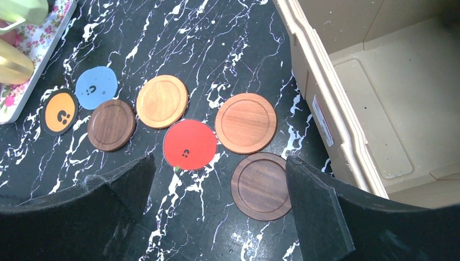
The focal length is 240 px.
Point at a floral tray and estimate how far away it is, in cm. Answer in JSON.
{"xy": [37, 40], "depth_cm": 48.2}
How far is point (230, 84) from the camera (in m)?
0.364
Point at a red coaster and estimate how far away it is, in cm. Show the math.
Location: (190, 141)
Endpoints: (190, 119), (190, 169)
Apparent size = 169 - 119 = 50 px
Real size: about 7.6 cm
Depth = focal length * real size / apparent size = 240 * 7.6 / 50 = 36.5 cm
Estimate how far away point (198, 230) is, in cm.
32.5
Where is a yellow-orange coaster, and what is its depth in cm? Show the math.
Location: (161, 101)
Endpoints: (142, 121), (181, 82)
Apparent size = sqrt((181 - 142)^2 + (121 - 82)^2) = 55 px
Real size: about 8.9 cm
Depth = focal length * real size / apparent size = 240 * 8.9 / 55 = 38.8 cm
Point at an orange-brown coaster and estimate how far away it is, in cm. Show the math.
Location: (246, 115)
Endpoints: (215, 123), (276, 123)
Apparent size = 276 - 215 = 61 px
Real size: about 8.8 cm
Depth = focal length * real size / apparent size = 240 * 8.8 / 61 = 34.6 cm
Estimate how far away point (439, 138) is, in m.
0.279
